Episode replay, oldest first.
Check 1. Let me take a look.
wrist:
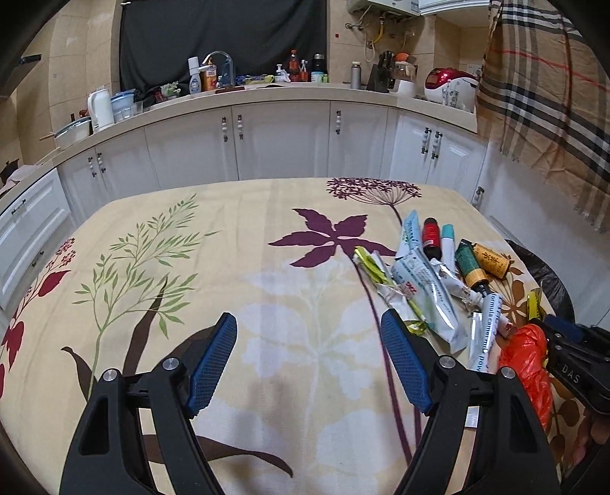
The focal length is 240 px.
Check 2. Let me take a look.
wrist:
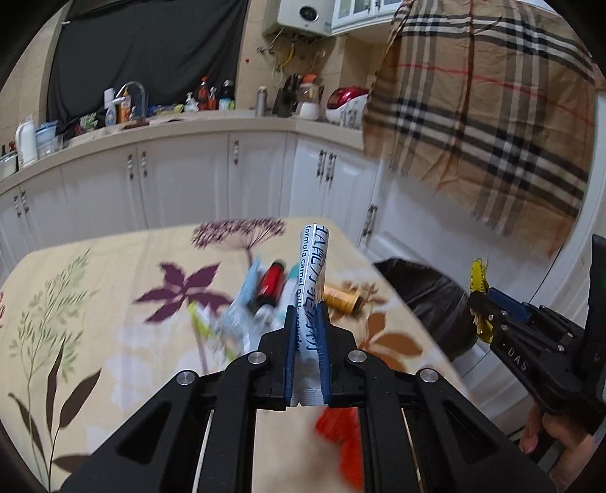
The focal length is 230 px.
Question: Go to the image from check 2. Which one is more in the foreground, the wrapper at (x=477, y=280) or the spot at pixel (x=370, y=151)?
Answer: The wrapper at (x=477, y=280), it seems.

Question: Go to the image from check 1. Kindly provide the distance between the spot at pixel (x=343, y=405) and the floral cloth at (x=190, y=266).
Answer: My estimate is 19.3cm.

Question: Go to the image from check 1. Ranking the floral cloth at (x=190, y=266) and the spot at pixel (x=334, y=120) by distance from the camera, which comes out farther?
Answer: The more distant is the spot at pixel (x=334, y=120).

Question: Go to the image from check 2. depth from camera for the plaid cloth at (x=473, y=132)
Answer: 34.7cm from the camera.

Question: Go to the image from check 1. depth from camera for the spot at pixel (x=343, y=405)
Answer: 12.8cm or so.

